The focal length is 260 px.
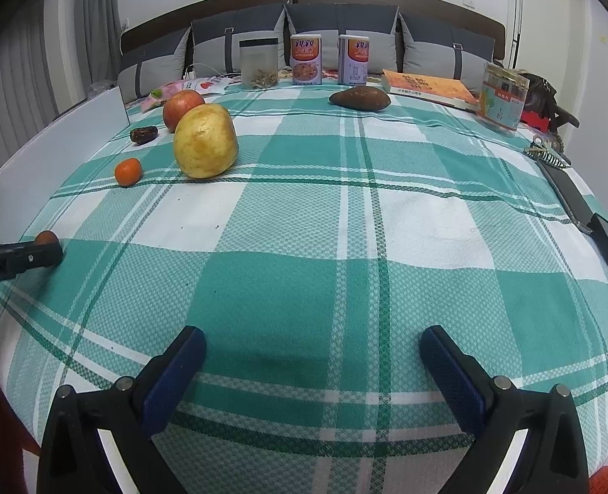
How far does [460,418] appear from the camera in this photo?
0.194 feet

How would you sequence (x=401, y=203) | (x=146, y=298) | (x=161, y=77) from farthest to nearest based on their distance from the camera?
(x=161, y=77)
(x=401, y=203)
(x=146, y=298)

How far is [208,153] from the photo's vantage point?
0.586 feet

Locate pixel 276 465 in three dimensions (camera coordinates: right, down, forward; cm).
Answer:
(-1.1, 8.3, 7.1)

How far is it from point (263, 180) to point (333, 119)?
16.4 cm

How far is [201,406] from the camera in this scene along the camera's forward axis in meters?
0.087

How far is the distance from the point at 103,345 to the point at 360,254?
16.0 centimetres

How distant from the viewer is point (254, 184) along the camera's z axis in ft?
0.643

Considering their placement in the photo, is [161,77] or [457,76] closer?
[457,76]

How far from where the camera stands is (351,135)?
0.260 meters

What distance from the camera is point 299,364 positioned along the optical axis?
101 millimetres

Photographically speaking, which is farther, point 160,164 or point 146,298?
point 160,164

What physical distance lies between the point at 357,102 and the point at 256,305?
1.059 ft

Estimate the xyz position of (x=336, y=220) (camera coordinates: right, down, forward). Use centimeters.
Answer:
(2.1, -1.7, 16.3)

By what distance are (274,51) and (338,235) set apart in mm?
496

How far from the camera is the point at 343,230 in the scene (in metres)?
0.157

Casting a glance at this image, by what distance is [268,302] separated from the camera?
12.4 centimetres

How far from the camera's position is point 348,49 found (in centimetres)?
39.9

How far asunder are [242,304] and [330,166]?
0.469ft

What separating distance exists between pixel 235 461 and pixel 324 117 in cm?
34.6

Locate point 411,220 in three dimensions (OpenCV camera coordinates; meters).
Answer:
(0.072, -0.018, 0.161)

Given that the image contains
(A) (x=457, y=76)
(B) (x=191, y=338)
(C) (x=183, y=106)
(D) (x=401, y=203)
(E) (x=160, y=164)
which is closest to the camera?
(B) (x=191, y=338)
